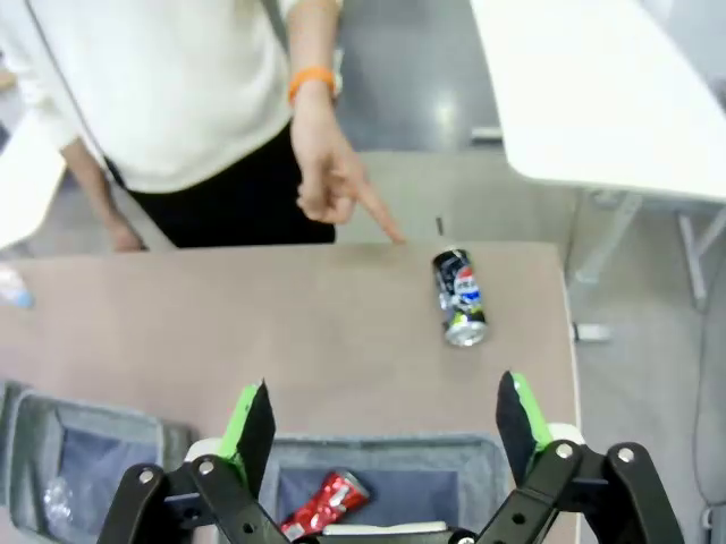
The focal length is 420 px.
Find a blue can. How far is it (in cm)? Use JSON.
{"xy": [459, 297], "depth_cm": 48.2}
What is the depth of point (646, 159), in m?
0.61
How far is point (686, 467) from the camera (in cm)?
102.3
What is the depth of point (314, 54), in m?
0.43
